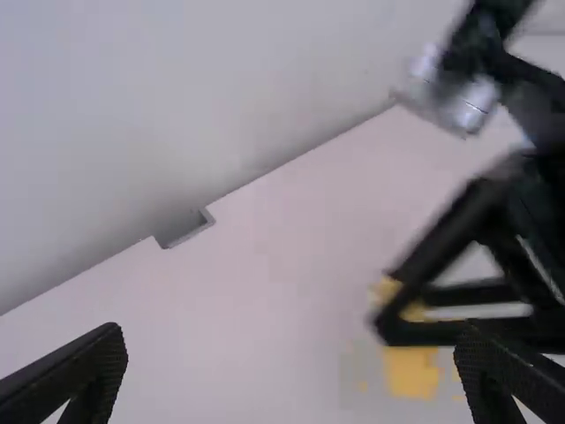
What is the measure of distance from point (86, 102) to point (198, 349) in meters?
0.23

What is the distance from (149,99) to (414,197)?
307 mm

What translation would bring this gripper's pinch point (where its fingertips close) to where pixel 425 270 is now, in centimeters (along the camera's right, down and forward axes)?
(5.4, -1.2, 4.4)

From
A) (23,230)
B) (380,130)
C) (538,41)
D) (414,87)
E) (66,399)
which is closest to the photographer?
(66,399)

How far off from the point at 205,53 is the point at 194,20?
0.101ft

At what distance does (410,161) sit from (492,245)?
349 mm

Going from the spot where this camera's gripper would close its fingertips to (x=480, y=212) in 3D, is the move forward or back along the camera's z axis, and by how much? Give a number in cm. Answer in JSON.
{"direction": "forward", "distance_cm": 2.8}

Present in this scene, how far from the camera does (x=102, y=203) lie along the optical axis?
358mm

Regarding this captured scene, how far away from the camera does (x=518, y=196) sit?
0.379ft

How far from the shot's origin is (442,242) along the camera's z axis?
0.14 metres

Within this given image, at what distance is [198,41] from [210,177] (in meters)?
0.15

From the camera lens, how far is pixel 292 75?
1.364ft

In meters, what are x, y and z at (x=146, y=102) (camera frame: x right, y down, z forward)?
(-0.138, -0.107, 0.328)

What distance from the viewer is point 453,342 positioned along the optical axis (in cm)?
14.3

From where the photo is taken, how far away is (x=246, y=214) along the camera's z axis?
40.6 cm

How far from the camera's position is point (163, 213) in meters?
0.41

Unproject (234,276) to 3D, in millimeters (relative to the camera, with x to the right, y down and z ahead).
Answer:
(-56, 61, 349)

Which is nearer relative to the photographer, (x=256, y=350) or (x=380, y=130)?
(x=256, y=350)

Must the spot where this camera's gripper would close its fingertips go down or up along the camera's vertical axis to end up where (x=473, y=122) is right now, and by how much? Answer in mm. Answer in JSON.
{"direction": "up", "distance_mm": 71}

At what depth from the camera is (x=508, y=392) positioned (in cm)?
7.4

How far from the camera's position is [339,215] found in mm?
397

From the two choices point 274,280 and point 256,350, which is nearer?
point 256,350

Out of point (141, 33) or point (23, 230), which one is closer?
point (141, 33)

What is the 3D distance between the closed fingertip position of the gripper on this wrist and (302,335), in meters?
0.22

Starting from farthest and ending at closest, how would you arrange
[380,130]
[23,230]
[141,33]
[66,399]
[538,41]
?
[538,41], [380,130], [23,230], [141,33], [66,399]

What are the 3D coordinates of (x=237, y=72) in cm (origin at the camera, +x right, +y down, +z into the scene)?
(-5.6, -15.3, 36.9)

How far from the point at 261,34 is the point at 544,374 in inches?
14.88
